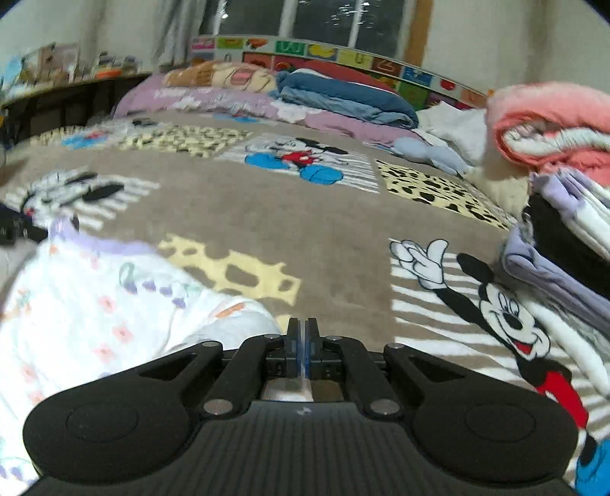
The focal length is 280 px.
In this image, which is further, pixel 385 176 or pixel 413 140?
pixel 413 140

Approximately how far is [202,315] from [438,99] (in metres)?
1.572

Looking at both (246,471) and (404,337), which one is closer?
(246,471)

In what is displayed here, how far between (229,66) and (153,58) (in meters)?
0.648

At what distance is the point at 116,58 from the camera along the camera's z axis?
1.250m

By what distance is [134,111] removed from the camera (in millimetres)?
1010

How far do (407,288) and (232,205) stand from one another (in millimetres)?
217

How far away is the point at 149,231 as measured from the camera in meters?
0.255

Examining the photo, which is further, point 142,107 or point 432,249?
point 142,107

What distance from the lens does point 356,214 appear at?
1.186ft

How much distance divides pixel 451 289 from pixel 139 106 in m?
1.376

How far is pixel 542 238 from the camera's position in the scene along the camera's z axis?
0.706ft

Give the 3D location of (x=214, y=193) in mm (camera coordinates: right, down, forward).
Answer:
(-111, -83, 348)

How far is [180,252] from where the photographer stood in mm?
238

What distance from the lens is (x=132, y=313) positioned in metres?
0.149

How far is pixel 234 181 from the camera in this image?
391mm

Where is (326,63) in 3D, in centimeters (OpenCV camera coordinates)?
(12.6, -98.6, 119.0)

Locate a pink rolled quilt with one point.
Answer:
[553,125]
